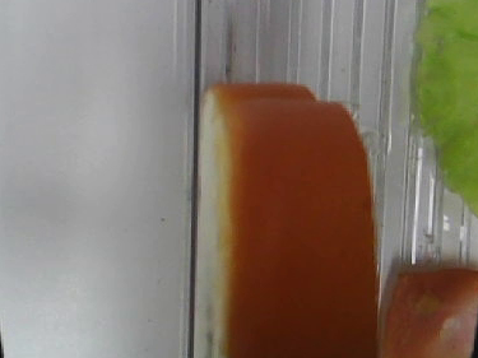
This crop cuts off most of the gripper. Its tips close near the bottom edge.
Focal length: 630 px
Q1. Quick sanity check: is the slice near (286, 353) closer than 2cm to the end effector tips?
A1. No

